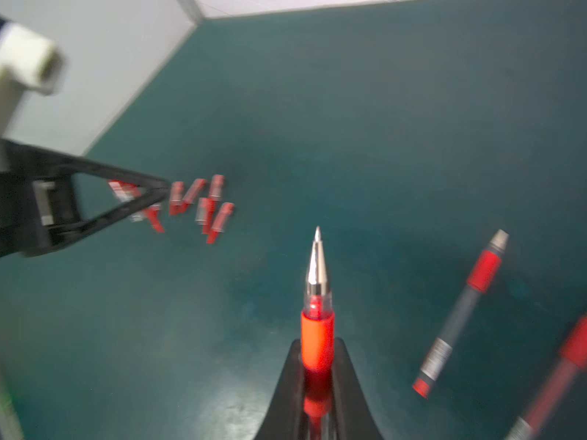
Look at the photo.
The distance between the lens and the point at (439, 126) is 0.26 m.
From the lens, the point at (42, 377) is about 0.31 m away.
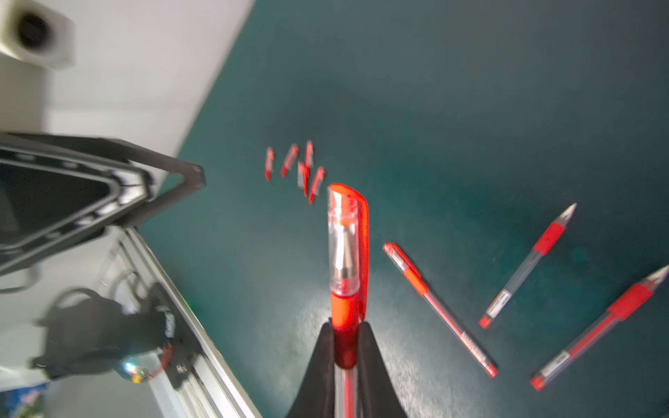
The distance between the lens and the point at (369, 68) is 0.39 m.
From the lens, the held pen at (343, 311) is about 0.08 m away.
